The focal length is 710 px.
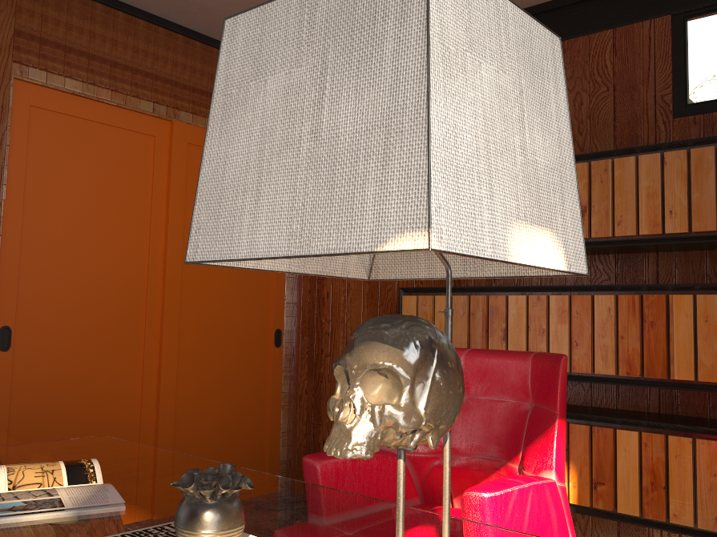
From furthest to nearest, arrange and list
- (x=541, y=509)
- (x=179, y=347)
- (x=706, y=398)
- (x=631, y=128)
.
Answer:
(x=179, y=347) > (x=631, y=128) > (x=706, y=398) > (x=541, y=509)

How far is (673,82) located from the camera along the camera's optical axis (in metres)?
3.02

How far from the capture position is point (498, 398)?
7.42ft

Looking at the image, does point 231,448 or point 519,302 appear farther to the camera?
point 231,448

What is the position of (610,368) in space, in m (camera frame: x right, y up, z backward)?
(0.98, -0.39, -2.78)

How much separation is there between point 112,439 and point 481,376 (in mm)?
1202

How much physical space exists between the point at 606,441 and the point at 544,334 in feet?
1.56

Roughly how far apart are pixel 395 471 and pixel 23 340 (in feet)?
6.18

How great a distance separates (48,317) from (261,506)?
6.87ft

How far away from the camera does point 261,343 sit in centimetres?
418

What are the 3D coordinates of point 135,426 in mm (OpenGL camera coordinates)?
(-1116, -790, -3553)

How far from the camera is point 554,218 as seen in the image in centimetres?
75

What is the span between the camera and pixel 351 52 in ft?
2.12

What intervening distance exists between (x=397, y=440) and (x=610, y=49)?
2934 mm

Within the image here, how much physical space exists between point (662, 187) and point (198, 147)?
92.7 inches

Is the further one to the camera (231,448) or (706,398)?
(231,448)

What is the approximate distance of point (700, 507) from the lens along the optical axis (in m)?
2.55

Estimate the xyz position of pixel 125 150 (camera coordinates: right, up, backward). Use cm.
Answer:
(-117, 59, -354)

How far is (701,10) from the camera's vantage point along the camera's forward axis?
2.97 metres

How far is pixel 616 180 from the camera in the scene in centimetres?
282

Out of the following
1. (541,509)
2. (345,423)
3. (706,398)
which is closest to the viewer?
(345,423)

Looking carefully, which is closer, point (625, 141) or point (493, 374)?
point (493, 374)

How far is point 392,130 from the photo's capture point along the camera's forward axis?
602 millimetres
